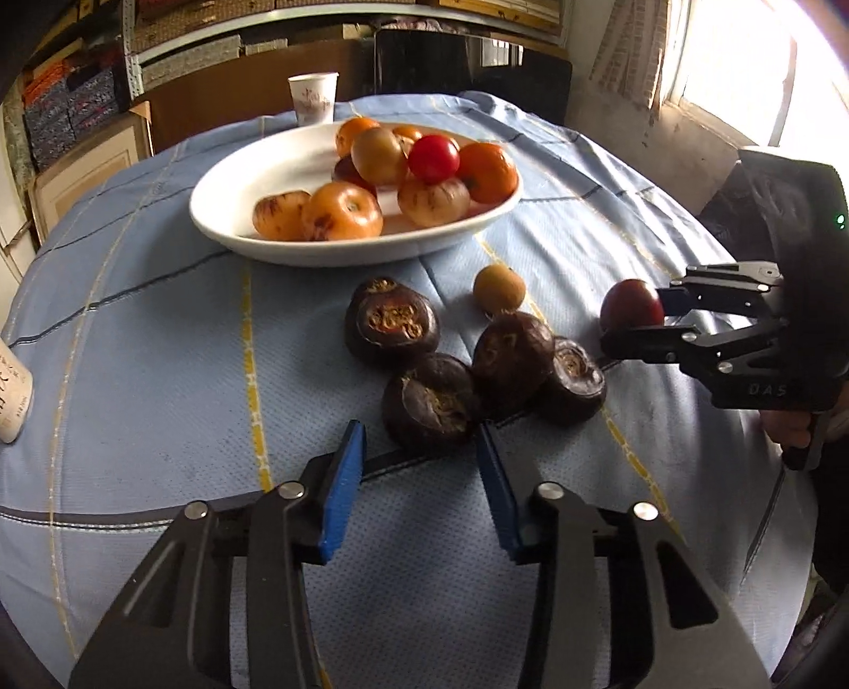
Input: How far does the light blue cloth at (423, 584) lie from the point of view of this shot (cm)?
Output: 9.5 centimeters or so.
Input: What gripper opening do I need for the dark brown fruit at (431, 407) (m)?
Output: About 0.037 meters.
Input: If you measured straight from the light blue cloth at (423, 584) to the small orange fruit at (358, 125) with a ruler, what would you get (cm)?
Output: Close to 32.1 centimeters.
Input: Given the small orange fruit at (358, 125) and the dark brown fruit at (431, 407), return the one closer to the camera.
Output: Going with the dark brown fruit.
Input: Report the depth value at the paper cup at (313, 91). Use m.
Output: Estimated at 0.330 meters.
